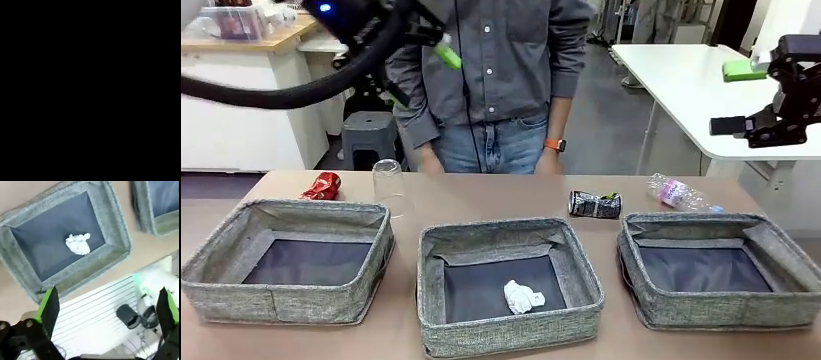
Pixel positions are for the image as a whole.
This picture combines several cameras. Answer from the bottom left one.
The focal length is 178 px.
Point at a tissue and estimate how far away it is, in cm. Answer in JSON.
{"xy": [78, 243], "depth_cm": 44.9}
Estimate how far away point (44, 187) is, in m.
0.417
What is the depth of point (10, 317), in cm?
42.0
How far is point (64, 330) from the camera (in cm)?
67.3
